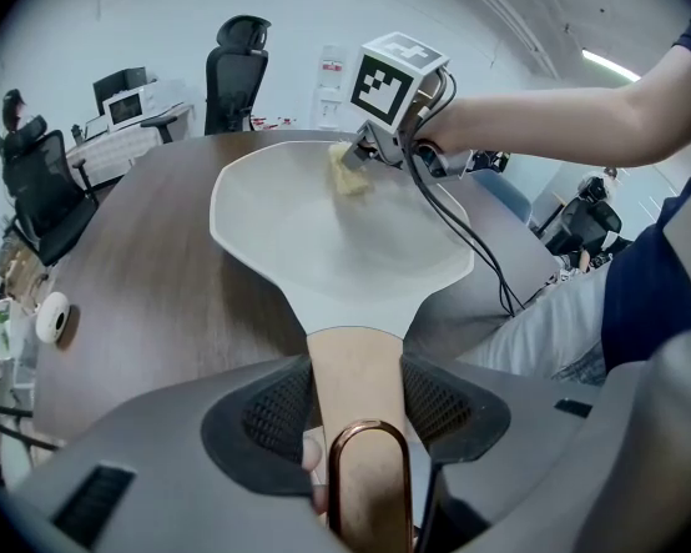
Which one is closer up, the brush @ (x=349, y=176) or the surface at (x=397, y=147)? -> The surface at (x=397, y=147)
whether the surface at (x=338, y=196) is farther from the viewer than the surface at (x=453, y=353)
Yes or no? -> Yes
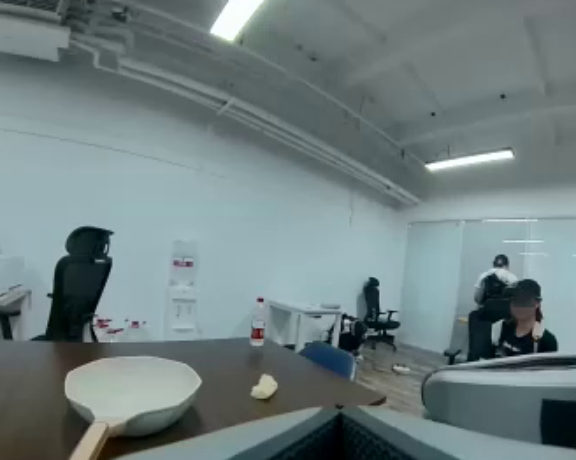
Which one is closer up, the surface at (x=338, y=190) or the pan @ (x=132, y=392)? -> The pan @ (x=132, y=392)
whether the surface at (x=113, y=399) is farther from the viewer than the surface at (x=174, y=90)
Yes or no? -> No
